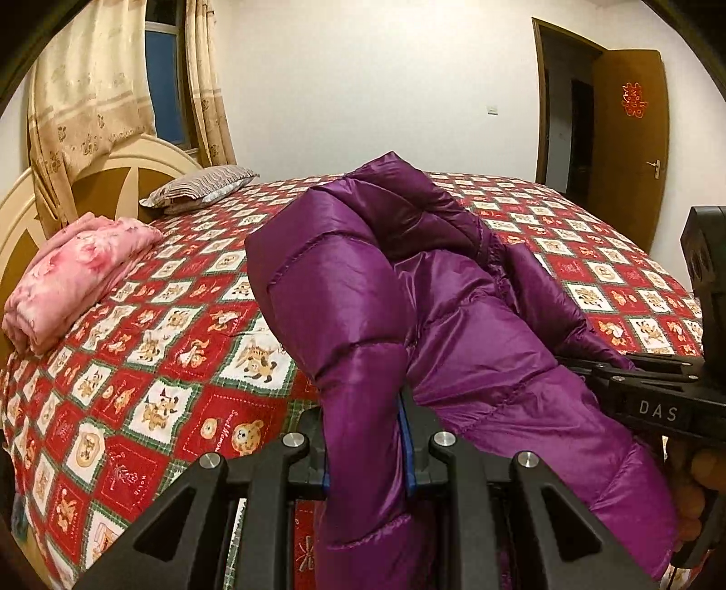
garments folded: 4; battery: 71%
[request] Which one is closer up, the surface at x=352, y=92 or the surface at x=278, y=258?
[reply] the surface at x=278, y=258
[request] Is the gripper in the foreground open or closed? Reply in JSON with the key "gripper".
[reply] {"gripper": "closed"}
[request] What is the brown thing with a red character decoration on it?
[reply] A door.
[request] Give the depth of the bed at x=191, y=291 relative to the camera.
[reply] ~44.3 cm
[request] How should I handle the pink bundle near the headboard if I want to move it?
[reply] Lift it with both hands.
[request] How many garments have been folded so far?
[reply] 4 garments
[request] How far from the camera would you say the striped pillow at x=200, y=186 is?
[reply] ~100.8 cm
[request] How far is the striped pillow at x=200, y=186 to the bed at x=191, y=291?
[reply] ~88.3 cm
